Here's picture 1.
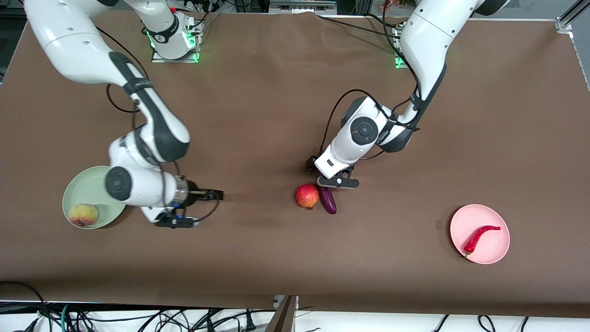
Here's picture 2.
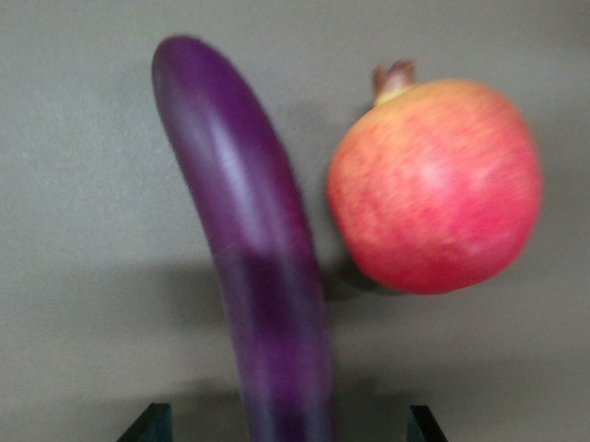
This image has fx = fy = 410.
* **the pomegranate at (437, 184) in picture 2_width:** 0.08 metres
